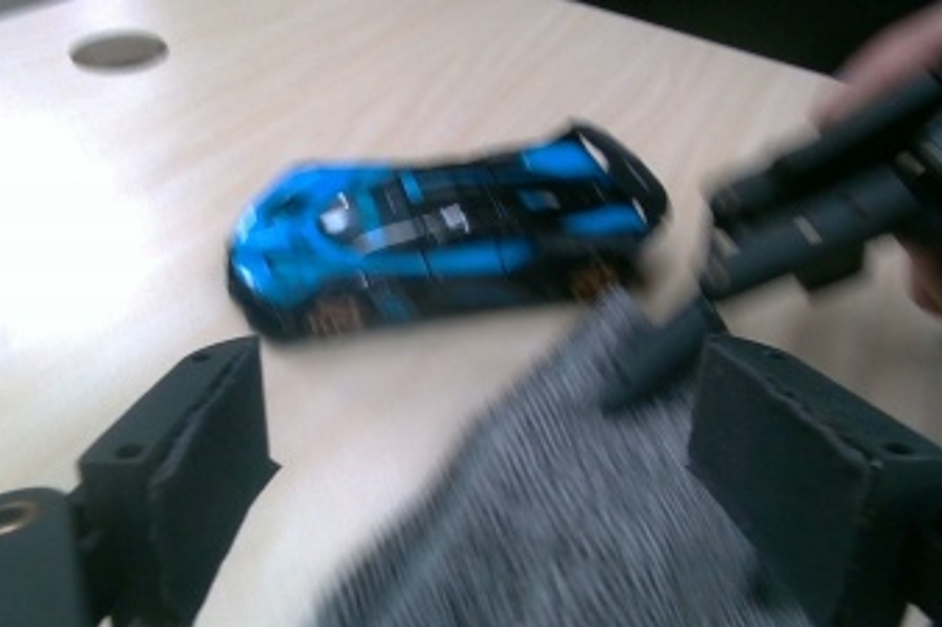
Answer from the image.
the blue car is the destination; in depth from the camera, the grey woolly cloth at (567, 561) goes farther
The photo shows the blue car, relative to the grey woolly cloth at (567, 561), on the left.
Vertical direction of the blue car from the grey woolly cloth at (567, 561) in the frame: up
